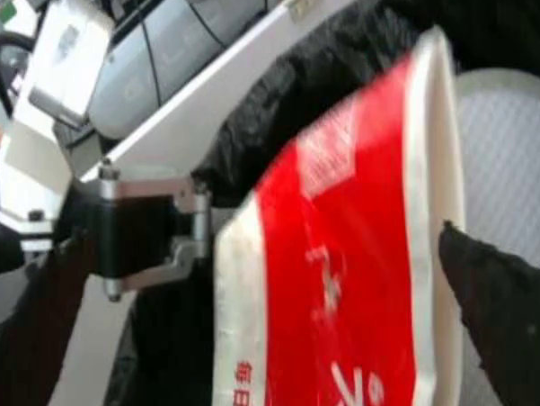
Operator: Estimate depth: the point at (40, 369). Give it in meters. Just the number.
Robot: 0.093
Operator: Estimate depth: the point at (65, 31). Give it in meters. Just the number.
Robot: 0.212
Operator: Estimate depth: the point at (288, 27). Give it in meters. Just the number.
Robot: 0.533
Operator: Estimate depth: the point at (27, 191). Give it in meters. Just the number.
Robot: 0.197
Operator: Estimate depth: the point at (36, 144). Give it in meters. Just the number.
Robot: 0.201
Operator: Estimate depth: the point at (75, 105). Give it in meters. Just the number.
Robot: 0.209
